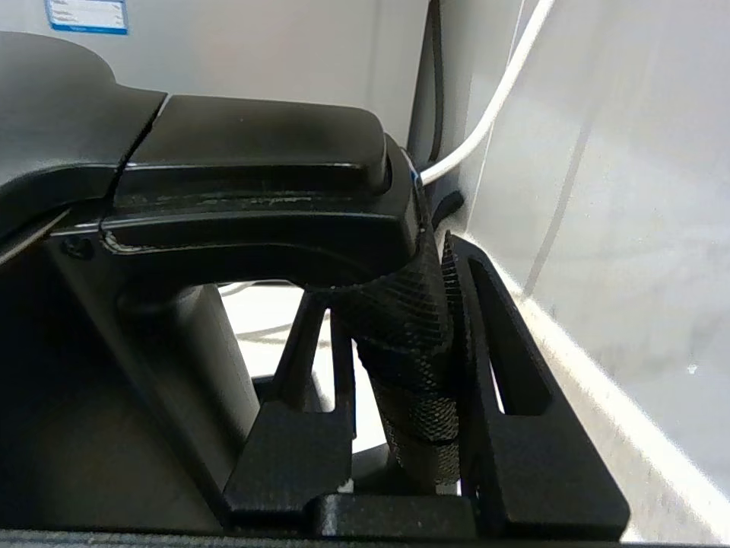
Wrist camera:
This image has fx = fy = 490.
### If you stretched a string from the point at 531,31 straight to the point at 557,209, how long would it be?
0.109 m

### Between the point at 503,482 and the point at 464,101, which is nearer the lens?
the point at 503,482

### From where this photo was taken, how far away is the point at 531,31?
0.272 m

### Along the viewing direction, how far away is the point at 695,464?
0.243 m

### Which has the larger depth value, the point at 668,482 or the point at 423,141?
the point at 423,141

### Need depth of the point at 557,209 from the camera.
0.319 m

